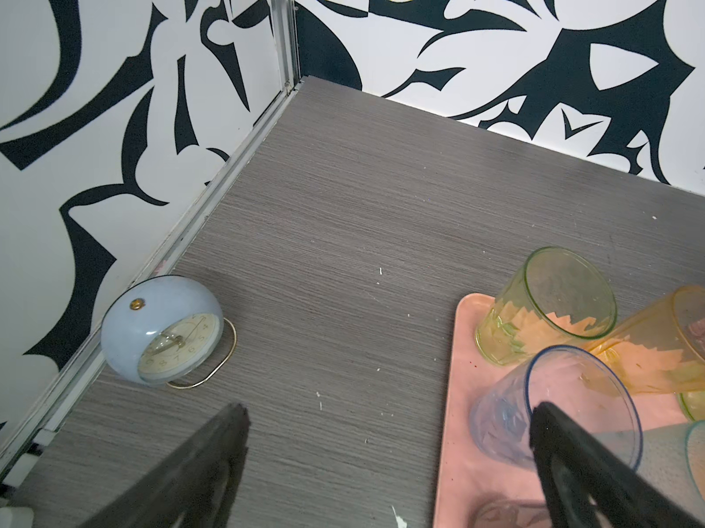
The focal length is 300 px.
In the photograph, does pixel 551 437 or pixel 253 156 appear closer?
pixel 551 437

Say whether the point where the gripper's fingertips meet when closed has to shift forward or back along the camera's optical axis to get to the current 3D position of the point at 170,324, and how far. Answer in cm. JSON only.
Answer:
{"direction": "forward", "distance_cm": 17.1}

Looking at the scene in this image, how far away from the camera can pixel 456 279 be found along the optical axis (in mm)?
404

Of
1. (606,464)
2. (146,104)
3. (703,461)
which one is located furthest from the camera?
(146,104)

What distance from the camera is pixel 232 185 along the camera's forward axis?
465mm

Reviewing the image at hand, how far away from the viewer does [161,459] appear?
11.74 inches

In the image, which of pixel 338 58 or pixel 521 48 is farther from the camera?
pixel 338 58

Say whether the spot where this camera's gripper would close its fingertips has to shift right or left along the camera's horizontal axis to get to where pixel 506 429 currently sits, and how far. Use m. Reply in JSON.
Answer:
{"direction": "right", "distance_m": 0.116}

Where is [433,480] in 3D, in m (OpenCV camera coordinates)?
(0.083, 0.201, 0.292)

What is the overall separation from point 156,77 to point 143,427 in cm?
36.3

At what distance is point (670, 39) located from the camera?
409mm

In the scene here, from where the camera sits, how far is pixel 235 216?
0.439m

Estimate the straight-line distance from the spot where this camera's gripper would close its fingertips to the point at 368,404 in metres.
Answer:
0.247

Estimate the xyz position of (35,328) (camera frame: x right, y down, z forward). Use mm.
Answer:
(-317, 60, 341)

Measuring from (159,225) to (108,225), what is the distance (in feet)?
0.243

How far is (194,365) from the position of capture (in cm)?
31.4

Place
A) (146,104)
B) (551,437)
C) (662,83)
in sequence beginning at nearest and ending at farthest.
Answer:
(551,437) → (146,104) → (662,83)

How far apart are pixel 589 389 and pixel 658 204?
1.786 feet

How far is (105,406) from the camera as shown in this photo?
1.043ft

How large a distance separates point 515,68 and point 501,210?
0.873ft

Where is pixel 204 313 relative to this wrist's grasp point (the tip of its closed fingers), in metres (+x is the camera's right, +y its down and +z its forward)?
(-0.145, -0.005, 0.197)

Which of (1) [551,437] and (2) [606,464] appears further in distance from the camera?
(1) [551,437]

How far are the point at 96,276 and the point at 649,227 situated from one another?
33.34 inches

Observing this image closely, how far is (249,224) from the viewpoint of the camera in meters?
0.433

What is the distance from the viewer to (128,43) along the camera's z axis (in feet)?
1.100

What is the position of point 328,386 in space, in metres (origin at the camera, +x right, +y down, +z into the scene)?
(-0.023, 0.124, 0.331)

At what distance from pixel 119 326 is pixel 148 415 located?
0.107m
